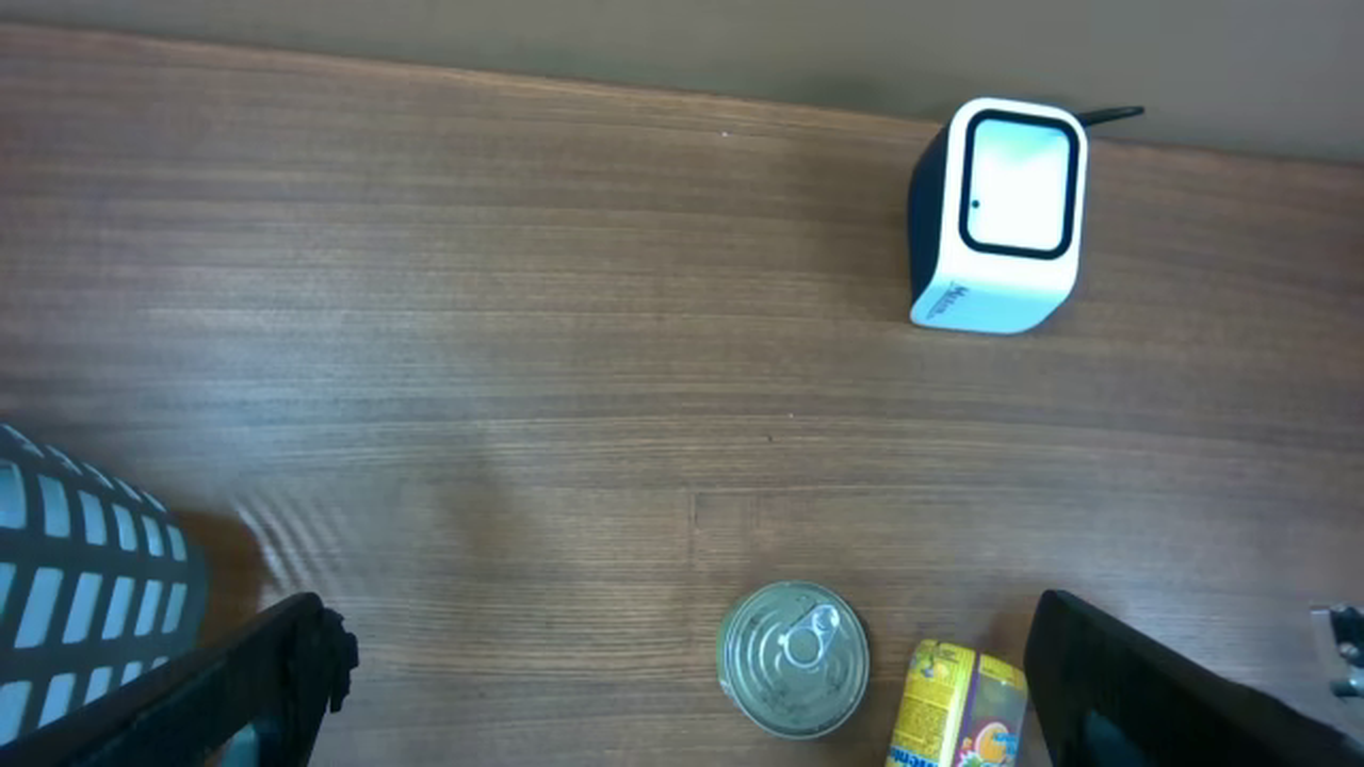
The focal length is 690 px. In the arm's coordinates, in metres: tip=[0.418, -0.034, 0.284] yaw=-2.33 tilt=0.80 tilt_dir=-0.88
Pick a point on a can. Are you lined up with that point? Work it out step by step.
Can: pixel (793, 659)
Spot straight below the gripper: (612, 626)
Error right in the image ≈ 0.092 m
Error up in the image ≈ -0.015 m
Image right, in the arm's axes = (cos(yaw), sin(yaw)) = (cos(-2.33), sin(-2.33)) = (-0.688, -0.725)
Image up, in the arm's axes = (-sin(yaw), cos(yaw)) = (0.725, -0.688)
Move = error right * image right + error up * image up = 0.092 * (-0.688, -0.725) + (-0.015) * (0.725, -0.688) = (-0.074, -0.056) m
Target = tip + move = (0.418, -0.034) + (-0.074, -0.056) = (0.344, -0.090) m
Distance to move = sqrt((-0.074)^2 + (-0.056)^2) = 0.093 m
Lined up (within 0.02 m)? 0.093 >= 0.02, so no
